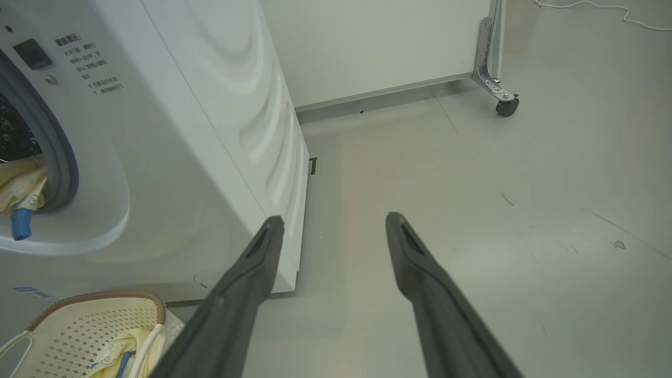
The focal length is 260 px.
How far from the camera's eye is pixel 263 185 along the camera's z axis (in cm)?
41.2

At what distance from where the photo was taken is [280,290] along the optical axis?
477 mm

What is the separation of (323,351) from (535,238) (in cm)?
45.0

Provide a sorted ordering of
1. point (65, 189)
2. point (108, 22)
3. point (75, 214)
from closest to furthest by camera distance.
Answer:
1. point (108, 22)
2. point (65, 189)
3. point (75, 214)

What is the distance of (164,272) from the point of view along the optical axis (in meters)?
0.427

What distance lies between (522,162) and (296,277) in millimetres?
609

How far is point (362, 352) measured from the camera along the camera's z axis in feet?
1.342

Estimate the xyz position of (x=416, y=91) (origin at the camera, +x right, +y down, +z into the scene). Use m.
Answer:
(0.308, -0.362, 0.962)

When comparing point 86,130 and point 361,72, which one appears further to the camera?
point 361,72

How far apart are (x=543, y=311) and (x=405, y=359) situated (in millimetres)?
239

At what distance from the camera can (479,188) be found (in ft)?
1.982

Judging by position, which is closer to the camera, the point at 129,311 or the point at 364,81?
the point at 129,311

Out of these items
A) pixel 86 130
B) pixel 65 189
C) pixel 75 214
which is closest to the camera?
pixel 86 130

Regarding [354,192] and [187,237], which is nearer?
[187,237]

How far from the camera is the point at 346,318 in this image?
0.451 metres

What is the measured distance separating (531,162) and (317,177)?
546 mm

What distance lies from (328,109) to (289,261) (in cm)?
69.1

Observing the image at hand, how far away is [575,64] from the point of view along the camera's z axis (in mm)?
900

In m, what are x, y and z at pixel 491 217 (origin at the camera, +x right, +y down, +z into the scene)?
(0.336, 0.061, 0.546)

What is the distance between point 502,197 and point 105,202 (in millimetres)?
724

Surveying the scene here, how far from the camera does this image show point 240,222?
33.5 centimetres

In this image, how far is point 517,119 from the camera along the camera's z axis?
75.2 cm

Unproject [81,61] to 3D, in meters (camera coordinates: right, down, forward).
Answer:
(-0.199, -0.100, 0.193)
